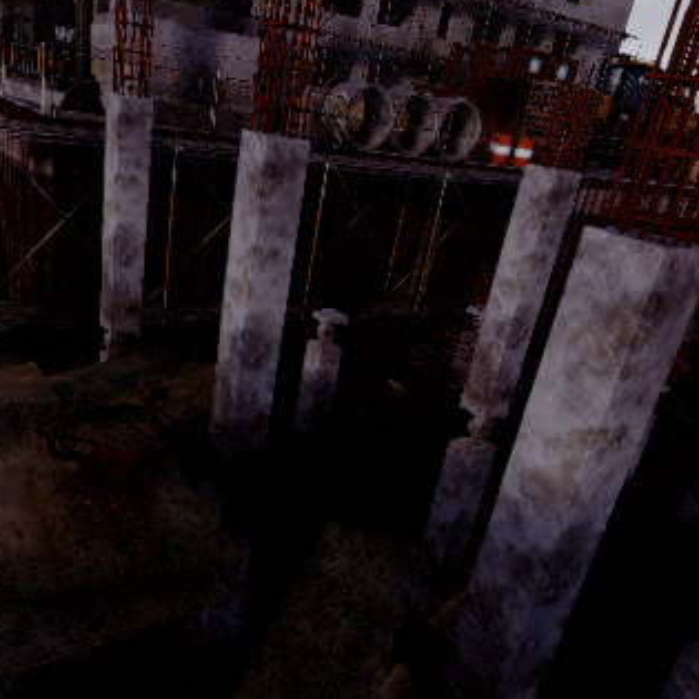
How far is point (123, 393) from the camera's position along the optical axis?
10.8 m

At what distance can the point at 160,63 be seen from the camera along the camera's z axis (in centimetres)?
2000

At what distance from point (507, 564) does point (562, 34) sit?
61.2 metres

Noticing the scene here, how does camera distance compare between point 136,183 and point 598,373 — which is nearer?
point 598,373

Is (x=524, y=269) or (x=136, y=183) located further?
(x=136, y=183)

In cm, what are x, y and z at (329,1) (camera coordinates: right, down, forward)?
(-170, -2400, 5330)

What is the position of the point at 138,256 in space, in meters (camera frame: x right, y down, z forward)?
(-3.93, -1.65, 13.12)

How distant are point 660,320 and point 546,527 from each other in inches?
65.6

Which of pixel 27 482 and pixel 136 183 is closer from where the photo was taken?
pixel 27 482

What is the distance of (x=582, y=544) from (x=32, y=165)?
14749mm

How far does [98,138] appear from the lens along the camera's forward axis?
1473cm

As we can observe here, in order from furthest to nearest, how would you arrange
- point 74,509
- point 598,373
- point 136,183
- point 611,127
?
point 611,127 > point 136,183 > point 74,509 > point 598,373

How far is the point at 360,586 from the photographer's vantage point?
7.41 m

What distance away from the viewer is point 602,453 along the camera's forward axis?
17.0ft

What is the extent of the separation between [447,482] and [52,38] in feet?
92.9

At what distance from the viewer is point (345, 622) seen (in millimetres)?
6822

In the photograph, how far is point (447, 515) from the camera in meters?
13.4

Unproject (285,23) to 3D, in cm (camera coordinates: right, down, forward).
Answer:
(-73, -342, 805)

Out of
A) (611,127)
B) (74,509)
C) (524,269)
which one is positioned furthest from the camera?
(611,127)

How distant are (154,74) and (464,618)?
59.1ft

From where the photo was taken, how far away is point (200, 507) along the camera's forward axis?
26.8ft

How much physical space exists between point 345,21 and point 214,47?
1088 inches

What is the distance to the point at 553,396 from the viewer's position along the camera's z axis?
5.29 meters
